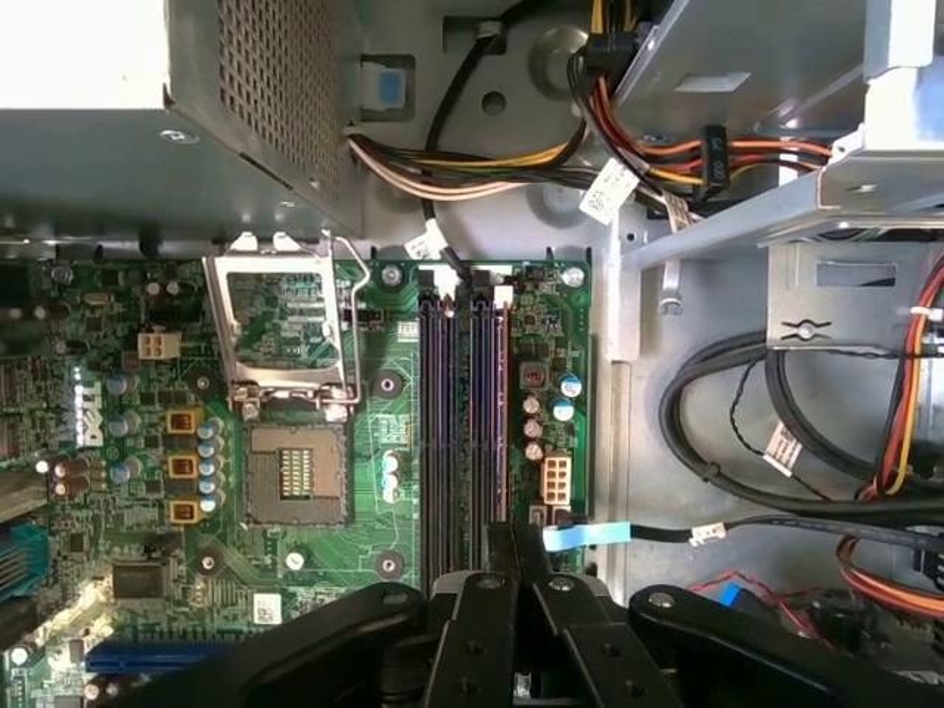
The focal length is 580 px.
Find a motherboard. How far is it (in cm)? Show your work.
Location: (198, 505)
Endpoints: (18, 483), (588, 482)
Size in the image = sqrt((588 - 18)^2 + (483 - 482)^2) = 570 px
True size: about 23.2 cm
Depth = focal length * true size / size in the image = 580 * 23.2 / 570 = 23.6 cm
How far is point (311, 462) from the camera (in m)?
0.24
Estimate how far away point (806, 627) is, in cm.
22.7
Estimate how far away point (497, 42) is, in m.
0.23
